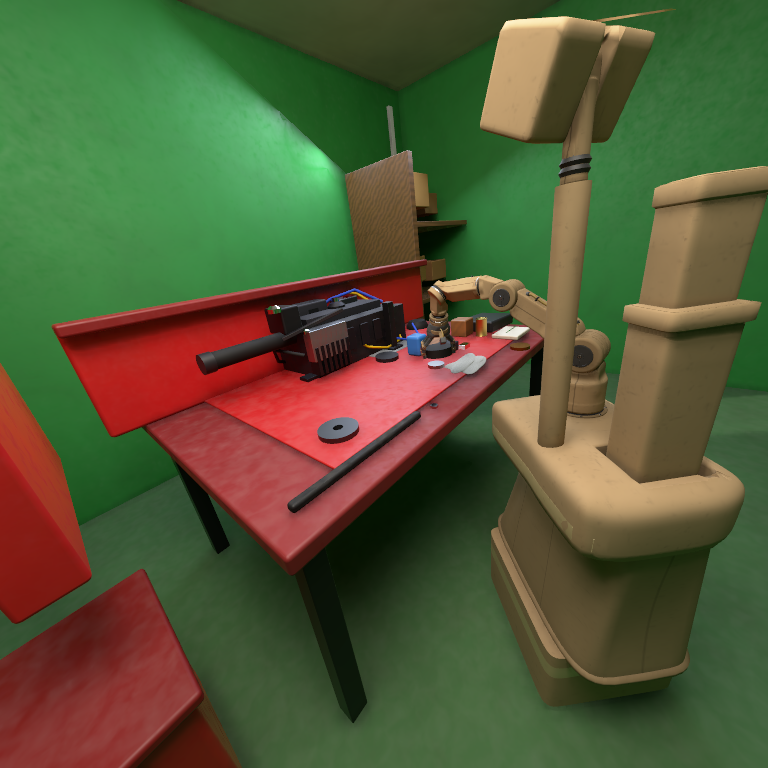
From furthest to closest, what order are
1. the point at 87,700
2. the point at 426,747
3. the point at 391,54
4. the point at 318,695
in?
the point at 391,54 > the point at 318,695 > the point at 426,747 > the point at 87,700

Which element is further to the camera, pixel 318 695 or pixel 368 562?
pixel 368 562

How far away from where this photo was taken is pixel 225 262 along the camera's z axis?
6.926 feet

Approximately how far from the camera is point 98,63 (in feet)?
5.03

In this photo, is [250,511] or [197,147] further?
[197,147]

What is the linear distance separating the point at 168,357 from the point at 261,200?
1.60 meters

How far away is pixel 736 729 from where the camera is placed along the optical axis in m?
0.78

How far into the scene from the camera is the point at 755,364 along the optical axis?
213.0 centimetres

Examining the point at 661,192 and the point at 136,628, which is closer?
the point at 661,192

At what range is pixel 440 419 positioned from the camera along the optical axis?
92.6cm

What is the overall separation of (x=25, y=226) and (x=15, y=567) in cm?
177.1

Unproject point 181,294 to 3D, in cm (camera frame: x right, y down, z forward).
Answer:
(-126.1, -55.7, 195.2)

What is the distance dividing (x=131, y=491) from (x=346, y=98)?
3.34 metres

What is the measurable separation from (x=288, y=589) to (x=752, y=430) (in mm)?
2610

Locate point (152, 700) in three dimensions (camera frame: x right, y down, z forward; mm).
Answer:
(-432, 590, 585)

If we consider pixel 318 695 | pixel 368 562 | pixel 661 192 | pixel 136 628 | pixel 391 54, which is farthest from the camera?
pixel 391 54

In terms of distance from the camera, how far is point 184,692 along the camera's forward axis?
0.59 metres

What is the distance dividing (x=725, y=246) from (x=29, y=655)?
1493mm

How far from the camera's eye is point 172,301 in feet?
6.31

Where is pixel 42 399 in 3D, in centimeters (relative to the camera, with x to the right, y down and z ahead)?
(-171.9, 7.8, 157.8)

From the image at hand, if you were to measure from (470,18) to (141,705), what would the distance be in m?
3.64

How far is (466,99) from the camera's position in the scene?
2661mm

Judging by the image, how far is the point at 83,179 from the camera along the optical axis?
1560mm
